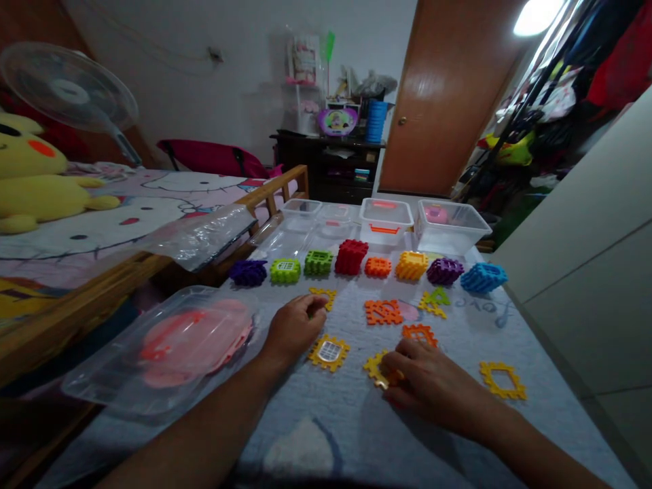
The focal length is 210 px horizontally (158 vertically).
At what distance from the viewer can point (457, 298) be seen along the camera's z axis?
1.359 feet

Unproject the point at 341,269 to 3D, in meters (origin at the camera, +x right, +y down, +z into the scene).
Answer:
(0.037, 0.074, 0.466)

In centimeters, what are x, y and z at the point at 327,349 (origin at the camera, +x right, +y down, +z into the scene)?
(0.4, 21.5, 33.1)

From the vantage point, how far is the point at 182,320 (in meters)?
0.365

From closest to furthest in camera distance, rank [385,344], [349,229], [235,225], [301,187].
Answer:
[385,344], [235,225], [349,229], [301,187]

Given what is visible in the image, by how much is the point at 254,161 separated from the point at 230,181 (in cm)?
21.9

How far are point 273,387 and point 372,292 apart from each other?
24.6cm

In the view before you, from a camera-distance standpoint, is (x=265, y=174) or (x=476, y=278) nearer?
(x=476, y=278)

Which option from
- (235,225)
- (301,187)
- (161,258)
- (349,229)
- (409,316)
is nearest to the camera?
(409,316)

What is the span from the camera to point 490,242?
145.6 centimetres

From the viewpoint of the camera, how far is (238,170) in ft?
4.091

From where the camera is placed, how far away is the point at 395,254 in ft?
1.784

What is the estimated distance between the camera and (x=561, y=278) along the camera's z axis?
0.707m

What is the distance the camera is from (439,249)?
565 millimetres

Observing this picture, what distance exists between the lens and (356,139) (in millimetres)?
1904

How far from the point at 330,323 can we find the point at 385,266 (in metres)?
0.190

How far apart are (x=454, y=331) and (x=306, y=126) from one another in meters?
2.173

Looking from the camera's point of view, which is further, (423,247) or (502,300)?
(423,247)

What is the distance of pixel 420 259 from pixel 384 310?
159 mm

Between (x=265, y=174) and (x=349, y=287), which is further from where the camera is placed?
(x=265, y=174)

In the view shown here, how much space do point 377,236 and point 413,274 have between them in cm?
19.4

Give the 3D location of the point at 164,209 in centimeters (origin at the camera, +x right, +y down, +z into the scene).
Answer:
(-62.8, -18.6, 92.3)

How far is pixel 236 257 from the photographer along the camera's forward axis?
2.224 ft
